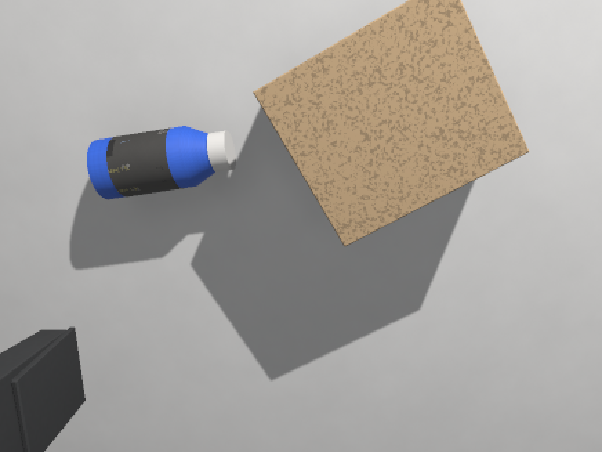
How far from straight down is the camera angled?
20 degrees
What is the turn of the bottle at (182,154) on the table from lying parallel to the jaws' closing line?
8 degrees
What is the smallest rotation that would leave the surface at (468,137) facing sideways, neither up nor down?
90 degrees
